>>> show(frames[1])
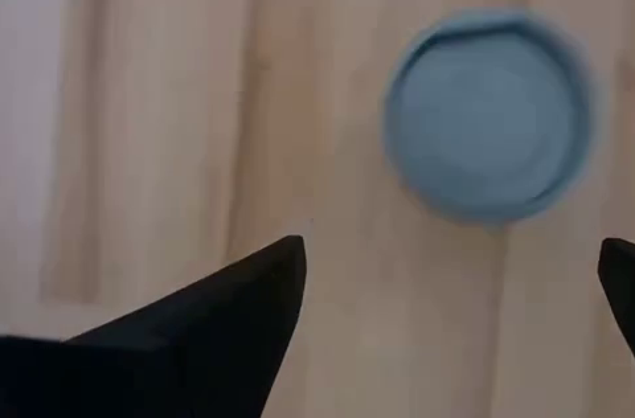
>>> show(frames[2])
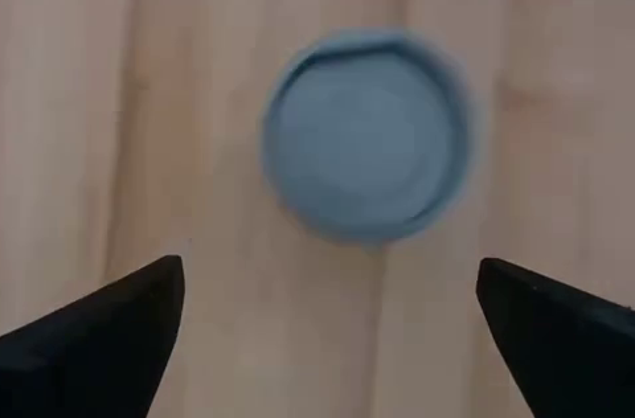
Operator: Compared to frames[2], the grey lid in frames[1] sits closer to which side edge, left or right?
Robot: right
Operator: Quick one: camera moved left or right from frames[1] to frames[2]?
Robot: right
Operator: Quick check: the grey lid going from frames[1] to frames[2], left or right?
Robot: left
